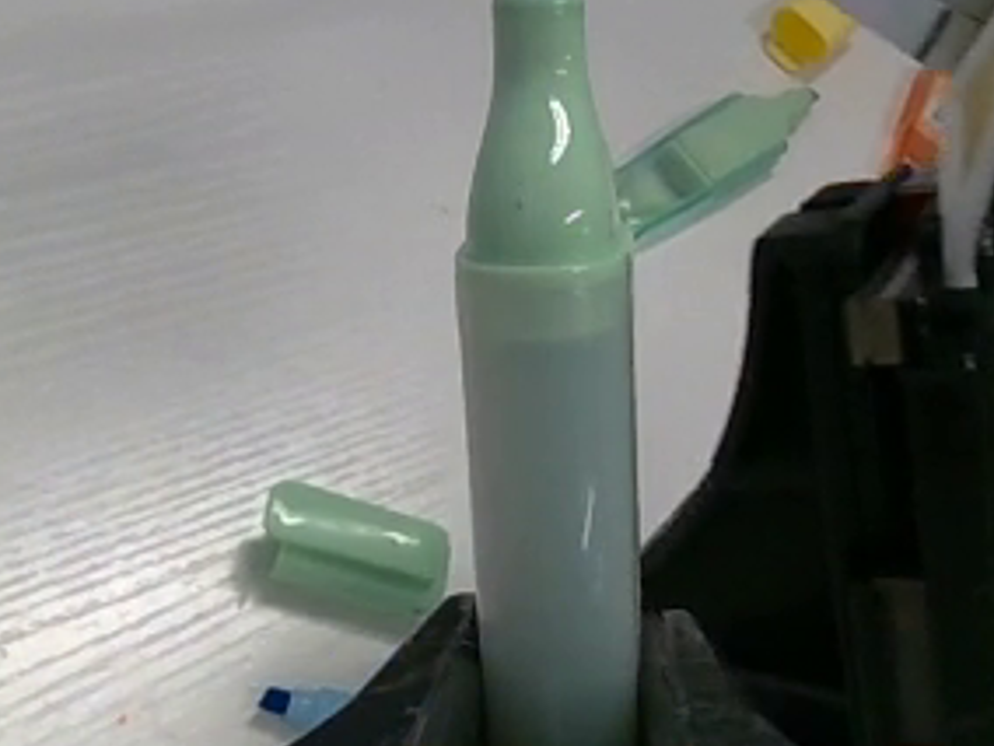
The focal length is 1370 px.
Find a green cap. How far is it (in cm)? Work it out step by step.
Pixel: (691, 173)
Endpoints: (694, 118), (739, 193)
Size in pixels = sqrt((739 - 694)**2 + (193 - 118)**2) = 87 px
Actual size ~ 2.7 cm
Depth = focal length * actual size / size in pixels = 1370 * 2.7 / 87 = 42.5 cm
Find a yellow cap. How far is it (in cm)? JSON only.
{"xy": [806, 33], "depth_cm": 47.1}
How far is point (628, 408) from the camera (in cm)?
11.4
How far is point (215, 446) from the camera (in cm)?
31.7
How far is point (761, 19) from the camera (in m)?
0.484
